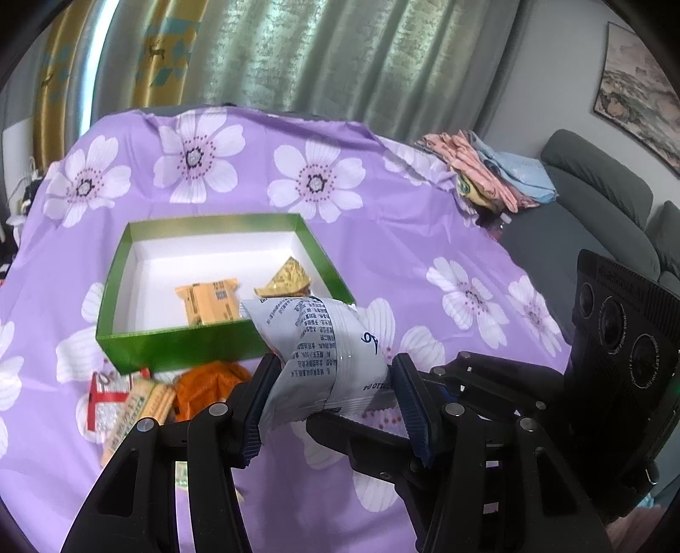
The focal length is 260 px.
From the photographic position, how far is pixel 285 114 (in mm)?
523

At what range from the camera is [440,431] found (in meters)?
0.067

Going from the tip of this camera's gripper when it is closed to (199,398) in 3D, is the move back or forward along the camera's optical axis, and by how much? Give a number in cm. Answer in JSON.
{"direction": "forward", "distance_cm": 4.6}

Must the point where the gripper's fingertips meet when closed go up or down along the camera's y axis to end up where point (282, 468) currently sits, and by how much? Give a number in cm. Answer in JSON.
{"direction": "down", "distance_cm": 12.3}

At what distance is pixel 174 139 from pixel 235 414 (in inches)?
22.85

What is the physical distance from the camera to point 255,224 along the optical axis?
37.2 centimetres

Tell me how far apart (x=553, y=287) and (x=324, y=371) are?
81.4 cm

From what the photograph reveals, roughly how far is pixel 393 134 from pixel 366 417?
1164 mm

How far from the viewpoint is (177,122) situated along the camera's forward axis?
39.2 centimetres

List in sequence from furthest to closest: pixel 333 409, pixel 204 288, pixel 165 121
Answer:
1. pixel 165 121
2. pixel 204 288
3. pixel 333 409

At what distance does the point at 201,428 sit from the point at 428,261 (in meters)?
0.536

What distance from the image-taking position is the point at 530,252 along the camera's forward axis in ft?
2.093

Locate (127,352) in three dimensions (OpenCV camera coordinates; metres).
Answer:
(-0.193, 0.056, 0.178)

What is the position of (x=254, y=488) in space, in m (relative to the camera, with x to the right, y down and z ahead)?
(-0.071, 0.168, 0.168)

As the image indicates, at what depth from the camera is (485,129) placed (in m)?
1.111

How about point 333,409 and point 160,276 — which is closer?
point 333,409

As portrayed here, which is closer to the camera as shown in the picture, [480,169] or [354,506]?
[354,506]

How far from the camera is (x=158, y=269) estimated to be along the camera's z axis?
1.033 ft

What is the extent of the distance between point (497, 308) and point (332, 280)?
0.421 m

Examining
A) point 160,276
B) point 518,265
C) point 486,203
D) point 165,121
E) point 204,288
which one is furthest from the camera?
point 486,203

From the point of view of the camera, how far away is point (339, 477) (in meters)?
0.196

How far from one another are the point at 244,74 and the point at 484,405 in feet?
3.604

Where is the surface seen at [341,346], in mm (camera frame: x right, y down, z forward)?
(1, 21, 99)

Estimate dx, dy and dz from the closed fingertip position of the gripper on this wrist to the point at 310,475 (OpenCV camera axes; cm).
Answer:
(-2.5, 13.0, 6.0)

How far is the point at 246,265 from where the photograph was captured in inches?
14.91

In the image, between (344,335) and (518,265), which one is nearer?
(344,335)

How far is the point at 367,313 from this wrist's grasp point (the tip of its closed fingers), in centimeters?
23.8
